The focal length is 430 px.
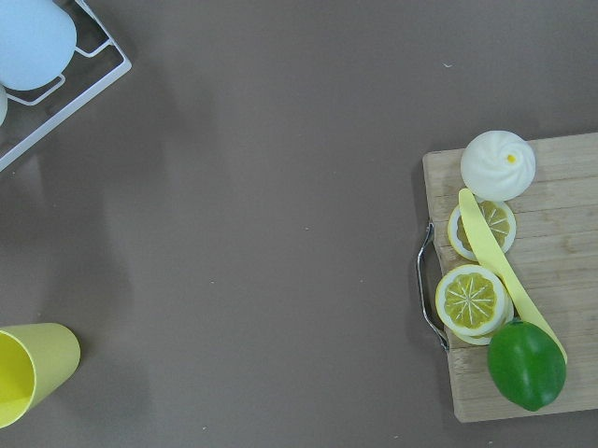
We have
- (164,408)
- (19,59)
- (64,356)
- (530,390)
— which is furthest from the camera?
(164,408)

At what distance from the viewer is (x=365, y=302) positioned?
39.5 centimetres

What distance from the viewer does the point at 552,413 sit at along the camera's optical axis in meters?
0.371

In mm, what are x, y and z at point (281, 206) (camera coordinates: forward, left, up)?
(403, 16, 18)

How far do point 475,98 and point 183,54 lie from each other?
276 mm

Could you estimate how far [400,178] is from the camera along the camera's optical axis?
400mm

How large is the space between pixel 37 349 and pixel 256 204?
0.212m

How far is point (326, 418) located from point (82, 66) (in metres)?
0.400

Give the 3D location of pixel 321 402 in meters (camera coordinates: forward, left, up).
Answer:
(0.393, -0.020, -0.159)

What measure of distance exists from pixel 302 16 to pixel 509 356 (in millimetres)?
348

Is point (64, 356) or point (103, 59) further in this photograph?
point (103, 59)

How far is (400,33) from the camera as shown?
0.406m

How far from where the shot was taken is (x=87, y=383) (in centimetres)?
40.2

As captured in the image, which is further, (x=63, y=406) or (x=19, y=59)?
(x=63, y=406)

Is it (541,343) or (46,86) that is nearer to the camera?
(541,343)

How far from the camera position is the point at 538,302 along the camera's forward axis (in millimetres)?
375

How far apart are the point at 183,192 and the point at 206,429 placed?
21.9 centimetres

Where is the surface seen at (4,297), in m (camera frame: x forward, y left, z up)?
(0.409, 0.279, -0.067)

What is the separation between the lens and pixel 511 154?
34.3cm

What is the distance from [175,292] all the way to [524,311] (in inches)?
12.11

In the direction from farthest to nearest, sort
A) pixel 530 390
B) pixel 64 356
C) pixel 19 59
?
1. pixel 64 356
2. pixel 530 390
3. pixel 19 59

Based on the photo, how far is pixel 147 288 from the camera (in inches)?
15.91

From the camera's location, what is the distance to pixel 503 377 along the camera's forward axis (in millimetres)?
342
